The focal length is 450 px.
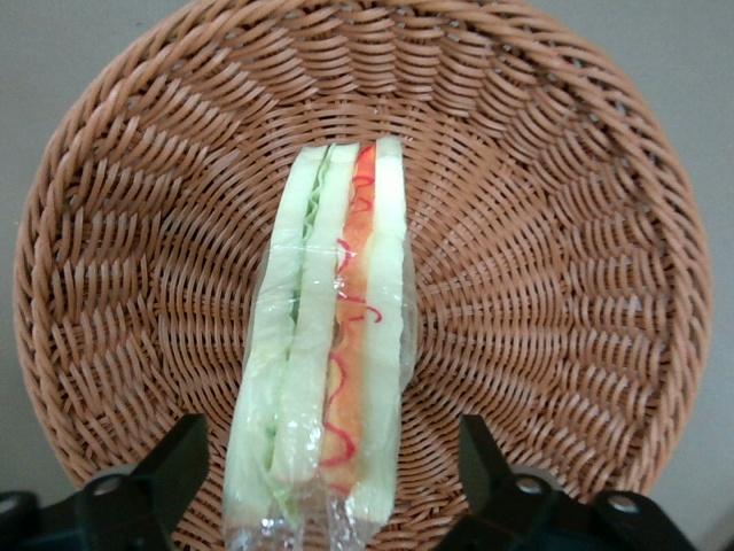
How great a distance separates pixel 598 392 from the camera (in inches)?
8.40

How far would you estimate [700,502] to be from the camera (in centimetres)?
26.3

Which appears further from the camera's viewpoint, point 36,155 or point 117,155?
point 36,155

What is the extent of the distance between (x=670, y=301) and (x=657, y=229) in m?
0.031

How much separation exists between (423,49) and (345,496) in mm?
164

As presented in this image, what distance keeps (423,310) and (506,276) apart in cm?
4.4

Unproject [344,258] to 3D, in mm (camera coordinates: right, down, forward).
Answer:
(-9, -8, 154)

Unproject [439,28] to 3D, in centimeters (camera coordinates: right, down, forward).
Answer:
(2.7, -9.6, 16.9)

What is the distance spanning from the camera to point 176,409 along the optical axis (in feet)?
0.777

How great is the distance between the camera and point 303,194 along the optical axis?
0.174 m

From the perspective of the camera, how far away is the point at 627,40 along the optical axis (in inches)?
8.43

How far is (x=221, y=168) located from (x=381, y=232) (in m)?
0.100

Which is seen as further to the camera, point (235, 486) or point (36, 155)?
point (36, 155)

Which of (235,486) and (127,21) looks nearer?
(235,486)

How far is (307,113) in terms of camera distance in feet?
0.683

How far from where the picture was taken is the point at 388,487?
122 mm

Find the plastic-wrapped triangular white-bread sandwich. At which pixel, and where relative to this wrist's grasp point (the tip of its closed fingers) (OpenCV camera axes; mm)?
(326, 343), offset (-1, -33, -26)

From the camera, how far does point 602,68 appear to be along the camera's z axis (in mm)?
163
